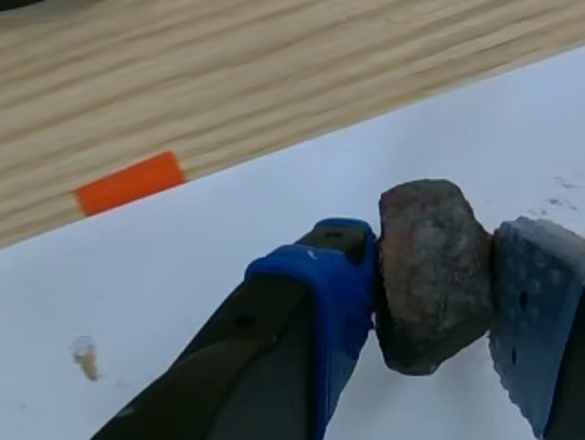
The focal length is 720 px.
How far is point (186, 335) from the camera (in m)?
0.134
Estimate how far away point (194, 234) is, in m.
0.131
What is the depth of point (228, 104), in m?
0.128
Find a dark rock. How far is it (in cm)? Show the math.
Position in the image: (432, 245)
Edge pixels: (434, 181), (434, 369)
Size in the image = 369 − 181 = 188 px
Physical size ≈ 3.6 cm
Distance from the camera = focal length × physical size / size in the image = 720 × 3.6 / 188 = 13.8 cm
